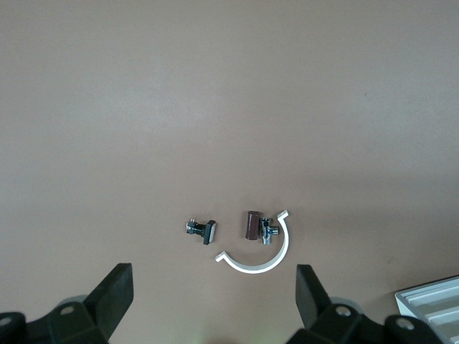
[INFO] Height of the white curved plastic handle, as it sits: 2.1 cm
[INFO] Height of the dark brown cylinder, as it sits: 2.3 cm
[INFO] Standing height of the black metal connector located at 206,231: 2.6 cm
